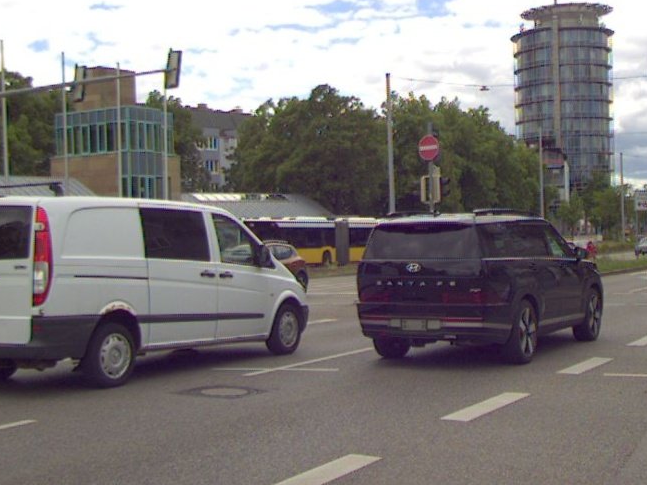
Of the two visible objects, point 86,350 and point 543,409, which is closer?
point 543,409

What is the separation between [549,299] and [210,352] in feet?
14.1

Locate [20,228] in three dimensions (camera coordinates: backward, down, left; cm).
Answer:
(-922, -13, 278)

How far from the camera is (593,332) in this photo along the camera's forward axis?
44.1 feet

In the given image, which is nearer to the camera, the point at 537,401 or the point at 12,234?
the point at 537,401

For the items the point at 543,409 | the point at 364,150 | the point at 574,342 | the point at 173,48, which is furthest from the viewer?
the point at 364,150

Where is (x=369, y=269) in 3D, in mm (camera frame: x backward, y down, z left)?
(-10243, 270, -488)

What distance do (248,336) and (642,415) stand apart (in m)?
5.79

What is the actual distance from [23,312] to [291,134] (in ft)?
227

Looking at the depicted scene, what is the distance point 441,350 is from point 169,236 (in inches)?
137

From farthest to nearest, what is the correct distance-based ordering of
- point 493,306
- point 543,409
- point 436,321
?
point 493,306
point 436,321
point 543,409

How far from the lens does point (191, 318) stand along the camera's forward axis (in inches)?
443

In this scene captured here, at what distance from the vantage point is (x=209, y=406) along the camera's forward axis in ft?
26.7

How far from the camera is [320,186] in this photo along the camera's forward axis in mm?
78991

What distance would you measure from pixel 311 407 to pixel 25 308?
9.55 feet

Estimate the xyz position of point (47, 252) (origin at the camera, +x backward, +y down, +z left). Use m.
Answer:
(-9.40, 0.09, 2.58)

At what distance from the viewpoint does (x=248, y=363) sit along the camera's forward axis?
11.0 meters

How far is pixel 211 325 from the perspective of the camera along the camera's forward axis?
11597 mm

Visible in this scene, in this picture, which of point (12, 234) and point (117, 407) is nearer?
point (117, 407)

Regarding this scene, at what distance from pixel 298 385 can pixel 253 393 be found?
23.1 inches

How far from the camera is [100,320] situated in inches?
391

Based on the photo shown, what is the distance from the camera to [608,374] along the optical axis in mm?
9567

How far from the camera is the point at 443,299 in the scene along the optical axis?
32.8ft
